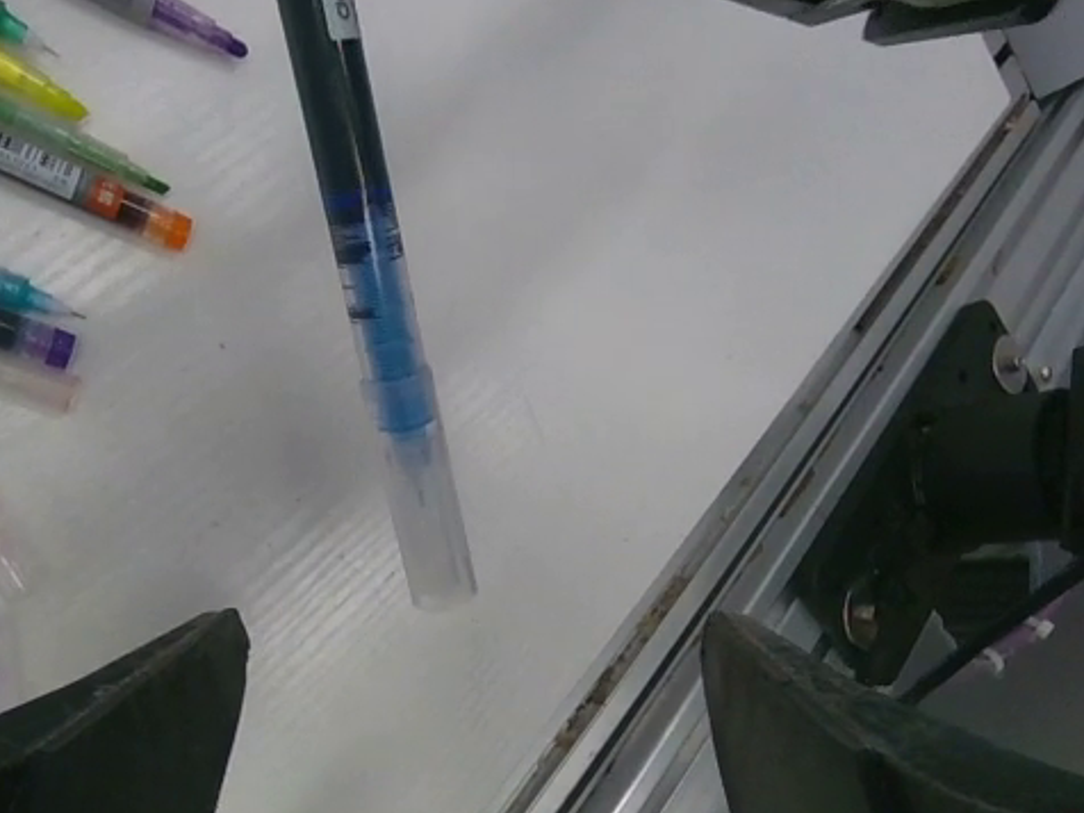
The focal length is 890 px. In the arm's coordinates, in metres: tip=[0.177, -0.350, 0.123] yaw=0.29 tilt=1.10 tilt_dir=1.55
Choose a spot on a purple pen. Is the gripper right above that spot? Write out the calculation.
Purple pen: pixel (174, 17)
Spot straight below the gripper: (271, 632)
Gap right in the picture ≈ -0.035 m
Gap up in the picture ≈ 0.161 m
Picture right, in the arm's axes = (cos(yaw), sin(yaw)) = (cos(0.29), sin(0.29)) = (0.958, 0.286)
Picture up, in the arm's axes = (-sin(yaw), cos(yaw)) = (-0.286, 0.958)
Move = gap right × picture right + gap up × picture up = -0.035 × (0.958, 0.286) + 0.161 × (-0.286, 0.958) = (-0.080, 0.144) m
Target = tip + move = (0.177, -0.350) + (-0.080, 0.144) = (0.097, -0.206) m
Distance to move = √((-0.080)² + 0.144²) = 0.165 m
Lined up (within 0.02 m)? 0.165 ≥ 0.02, so no
